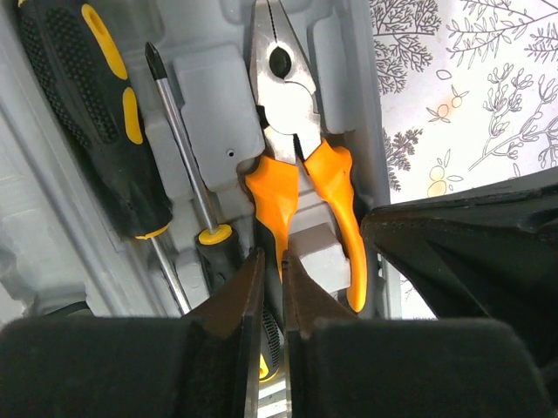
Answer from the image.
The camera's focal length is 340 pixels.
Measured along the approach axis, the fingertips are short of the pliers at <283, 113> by 0.032m.
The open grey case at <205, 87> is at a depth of 0.123m.
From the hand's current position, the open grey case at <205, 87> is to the left.
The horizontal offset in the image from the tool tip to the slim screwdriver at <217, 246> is 0.022m to the left.
